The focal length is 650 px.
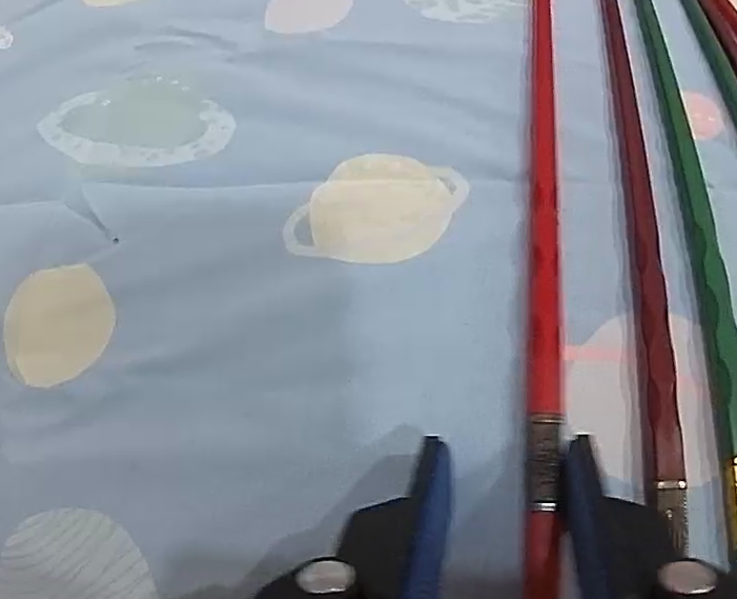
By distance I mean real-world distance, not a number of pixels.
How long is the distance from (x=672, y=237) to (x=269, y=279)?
99mm

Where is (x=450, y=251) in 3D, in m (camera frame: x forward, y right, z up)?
(0.152, 0.019, 0.011)

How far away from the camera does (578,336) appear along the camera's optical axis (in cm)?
13.8

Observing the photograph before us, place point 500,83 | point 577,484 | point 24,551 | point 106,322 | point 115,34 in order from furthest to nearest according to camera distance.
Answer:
point 115,34
point 500,83
point 106,322
point 24,551
point 577,484

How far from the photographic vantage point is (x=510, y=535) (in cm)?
12.1

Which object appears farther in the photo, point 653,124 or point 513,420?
point 653,124

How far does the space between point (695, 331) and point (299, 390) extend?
0.297ft

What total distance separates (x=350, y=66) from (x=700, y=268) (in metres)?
0.115

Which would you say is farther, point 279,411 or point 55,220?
point 55,220

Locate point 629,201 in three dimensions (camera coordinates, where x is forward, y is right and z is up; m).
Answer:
(0.151, 0.064, 0.025)

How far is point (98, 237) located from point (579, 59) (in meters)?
0.148

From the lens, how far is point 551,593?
0.375 ft

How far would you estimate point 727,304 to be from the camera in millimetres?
133

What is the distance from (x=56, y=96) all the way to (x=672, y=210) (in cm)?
19.8

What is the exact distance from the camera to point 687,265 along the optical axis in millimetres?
142

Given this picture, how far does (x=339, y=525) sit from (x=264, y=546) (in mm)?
17

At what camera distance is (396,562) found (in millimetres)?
85

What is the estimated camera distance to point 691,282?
140mm

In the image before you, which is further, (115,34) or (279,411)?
(115,34)

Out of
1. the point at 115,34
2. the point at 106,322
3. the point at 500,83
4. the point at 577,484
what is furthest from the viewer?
the point at 115,34

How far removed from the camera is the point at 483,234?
15.3 centimetres

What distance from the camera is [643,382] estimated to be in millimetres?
130

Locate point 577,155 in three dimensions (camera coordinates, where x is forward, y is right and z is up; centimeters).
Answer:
(16.1, 5.4, 3.8)
